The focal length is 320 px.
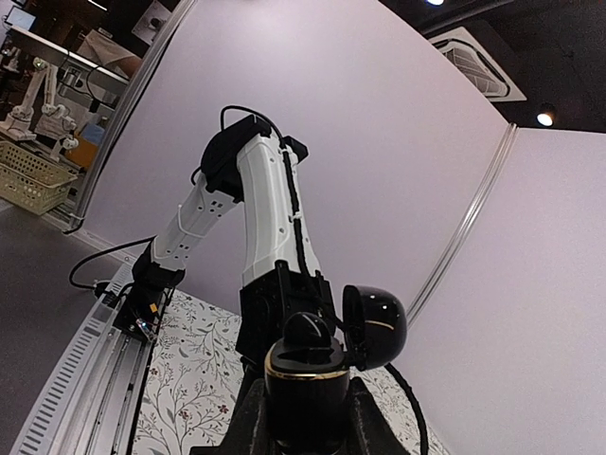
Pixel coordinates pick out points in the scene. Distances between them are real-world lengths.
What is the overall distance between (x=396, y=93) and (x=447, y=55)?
208.1cm

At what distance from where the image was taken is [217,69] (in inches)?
27.12

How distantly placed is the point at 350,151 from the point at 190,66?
18.01 inches

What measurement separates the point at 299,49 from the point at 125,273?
680mm

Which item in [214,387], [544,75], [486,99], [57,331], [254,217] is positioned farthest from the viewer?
[544,75]

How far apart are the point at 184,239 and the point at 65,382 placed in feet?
0.94

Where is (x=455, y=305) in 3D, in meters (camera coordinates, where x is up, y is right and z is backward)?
(-0.240, 0.456, -0.881)

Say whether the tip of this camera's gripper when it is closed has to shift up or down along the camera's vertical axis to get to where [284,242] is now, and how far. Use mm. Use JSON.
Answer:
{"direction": "up", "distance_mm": 38}

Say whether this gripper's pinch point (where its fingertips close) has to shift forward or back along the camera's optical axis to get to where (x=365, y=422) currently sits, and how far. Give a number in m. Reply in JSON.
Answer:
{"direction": "back", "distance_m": 0.027}

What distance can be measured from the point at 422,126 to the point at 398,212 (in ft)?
0.86

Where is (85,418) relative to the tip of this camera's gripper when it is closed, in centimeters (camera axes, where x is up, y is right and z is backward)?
(-18.8, -27.4, -19.5)

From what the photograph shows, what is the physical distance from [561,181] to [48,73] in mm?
1712

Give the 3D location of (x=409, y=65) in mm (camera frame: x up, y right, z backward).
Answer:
(447, 294, -795)

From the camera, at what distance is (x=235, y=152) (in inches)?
15.09

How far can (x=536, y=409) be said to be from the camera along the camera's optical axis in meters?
0.51

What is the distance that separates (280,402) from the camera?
7.5 cm

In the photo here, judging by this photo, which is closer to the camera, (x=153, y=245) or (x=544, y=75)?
(x=153, y=245)

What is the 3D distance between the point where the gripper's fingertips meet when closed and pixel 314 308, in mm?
183

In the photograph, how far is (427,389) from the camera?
80.9cm

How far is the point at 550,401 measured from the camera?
48.9 centimetres

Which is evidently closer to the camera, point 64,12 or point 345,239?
point 345,239

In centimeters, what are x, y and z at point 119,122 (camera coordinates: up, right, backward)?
(24.3, -43.5, -64.9)

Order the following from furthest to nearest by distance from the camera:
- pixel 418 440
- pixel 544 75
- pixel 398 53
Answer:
pixel 544 75 > pixel 398 53 > pixel 418 440

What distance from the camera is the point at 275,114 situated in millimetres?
752

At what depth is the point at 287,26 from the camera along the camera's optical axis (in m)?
0.69

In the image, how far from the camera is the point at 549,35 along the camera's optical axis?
1865 millimetres

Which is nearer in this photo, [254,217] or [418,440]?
[254,217]
